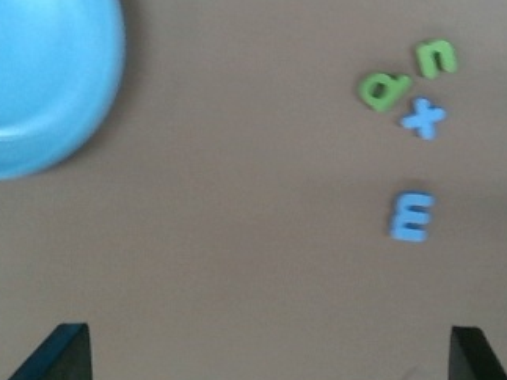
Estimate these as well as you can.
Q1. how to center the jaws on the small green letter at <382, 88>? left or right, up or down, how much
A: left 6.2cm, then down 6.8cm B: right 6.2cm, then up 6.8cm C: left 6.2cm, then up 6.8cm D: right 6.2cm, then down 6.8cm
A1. B

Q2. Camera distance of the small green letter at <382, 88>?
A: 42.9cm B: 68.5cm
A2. A

